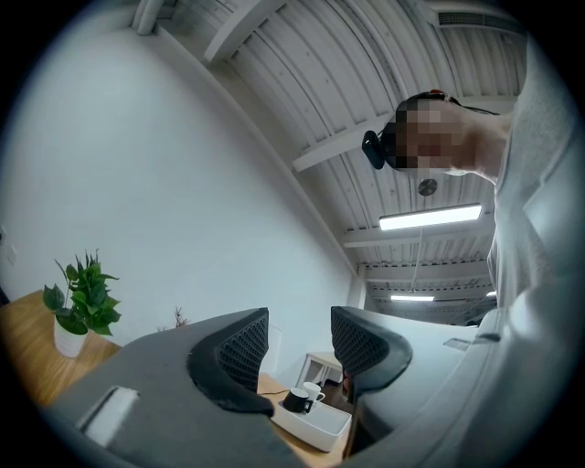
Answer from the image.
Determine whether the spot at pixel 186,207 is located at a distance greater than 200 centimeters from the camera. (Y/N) N
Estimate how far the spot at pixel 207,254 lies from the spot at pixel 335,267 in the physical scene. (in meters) 1.986 meters
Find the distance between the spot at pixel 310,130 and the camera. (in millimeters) 1450 millimeters
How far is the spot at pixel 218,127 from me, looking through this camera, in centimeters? 105.7 centimeters
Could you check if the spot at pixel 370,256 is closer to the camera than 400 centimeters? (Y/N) Y
